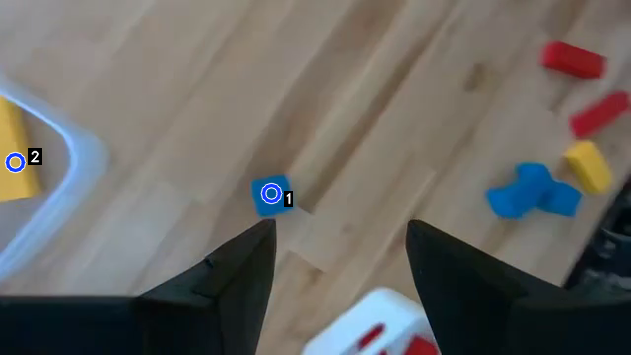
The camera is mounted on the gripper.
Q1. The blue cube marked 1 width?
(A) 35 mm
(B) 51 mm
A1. (A) 35 mm

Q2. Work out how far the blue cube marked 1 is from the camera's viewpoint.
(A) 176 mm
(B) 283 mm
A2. (B) 283 mm

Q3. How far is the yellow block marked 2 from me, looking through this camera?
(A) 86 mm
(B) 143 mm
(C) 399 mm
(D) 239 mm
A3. (D) 239 mm

